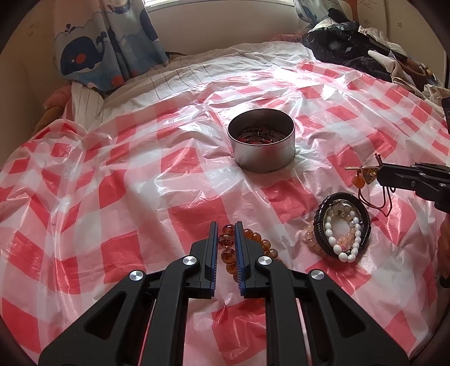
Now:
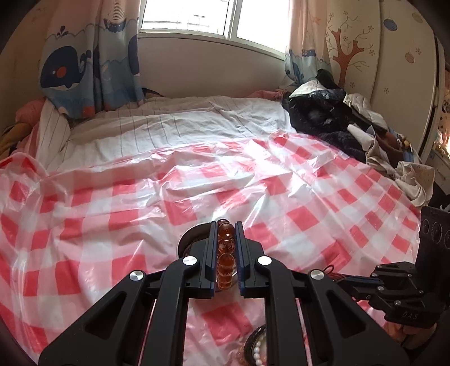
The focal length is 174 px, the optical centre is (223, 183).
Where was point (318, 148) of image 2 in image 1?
[344, 69]
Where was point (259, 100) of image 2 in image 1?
[280, 43]
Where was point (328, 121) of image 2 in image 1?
[348, 49]
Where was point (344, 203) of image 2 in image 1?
[378, 108]
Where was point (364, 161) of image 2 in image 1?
[391, 81]
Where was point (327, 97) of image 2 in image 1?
[342, 29]
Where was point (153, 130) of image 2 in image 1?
[185, 77]
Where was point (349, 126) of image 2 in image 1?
[369, 51]
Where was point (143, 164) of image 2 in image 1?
[183, 95]
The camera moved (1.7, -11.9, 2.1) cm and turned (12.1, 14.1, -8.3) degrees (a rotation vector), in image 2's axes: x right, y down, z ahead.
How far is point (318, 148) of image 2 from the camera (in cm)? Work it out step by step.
In image 1: (344, 69)
Lens distortion: too large to triangulate
Depth by eye: about 55.9 cm
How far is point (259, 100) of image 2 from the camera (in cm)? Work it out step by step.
In image 1: (280, 43)
Lens distortion: too large to triangulate
Depth by eye: about 94.0 cm
